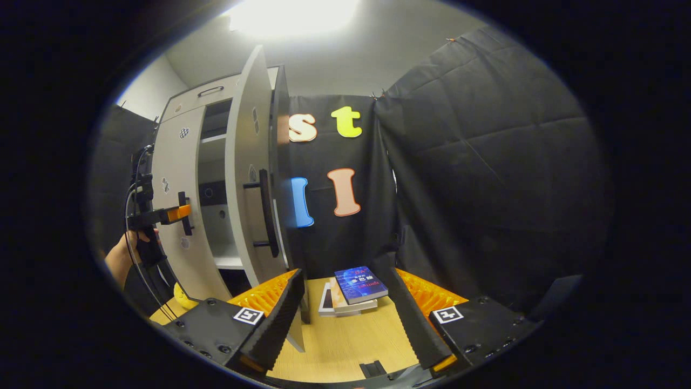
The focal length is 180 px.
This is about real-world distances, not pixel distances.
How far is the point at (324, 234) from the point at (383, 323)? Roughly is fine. Around 54 cm.
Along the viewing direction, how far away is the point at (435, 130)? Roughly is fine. Around 50 cm.
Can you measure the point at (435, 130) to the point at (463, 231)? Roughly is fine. Around 41 cm.
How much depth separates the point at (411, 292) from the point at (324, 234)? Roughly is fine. Around 73 cm.
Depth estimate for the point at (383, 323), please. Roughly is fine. Around 40 cm.
